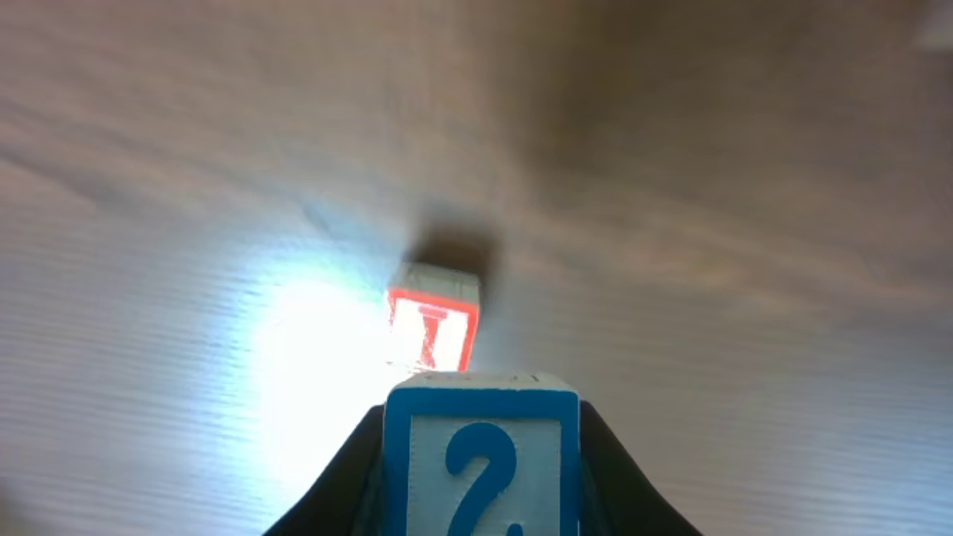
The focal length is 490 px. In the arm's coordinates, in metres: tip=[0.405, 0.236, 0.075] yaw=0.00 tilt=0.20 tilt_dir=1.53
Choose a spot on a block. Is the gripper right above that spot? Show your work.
Block: at (481, 431)
Spot straight below the gripper: (471, 443)
Gap right in the picture ≈ 0.001 m
Gap up in the picture ≈ 0.013 m
Picture right, in the arm's axes = (cos(yaw), sin(yaw)) = (cos(0.00), sin(0.00)) = (1.000, 0.000)
Picture up, in the arm's axes = (-sin(yaw), cos(yaw)) = (0.000, 1.000)
Move = gap right × picture right + gap up × picture up = 0.001 × (1.000, 0.000) + 0.013 × (0.000, 1.000) = (0.001, 0.013) m
Goal = tip + move = (0.405, 0.236) + (0.001, 0.013) = (0.406, 0.249) m
Distance to move = √(0.001² + 0.013²) = 0.013 m
Lined up (within 0.02 m)? 0.013 < 0.02, so yes
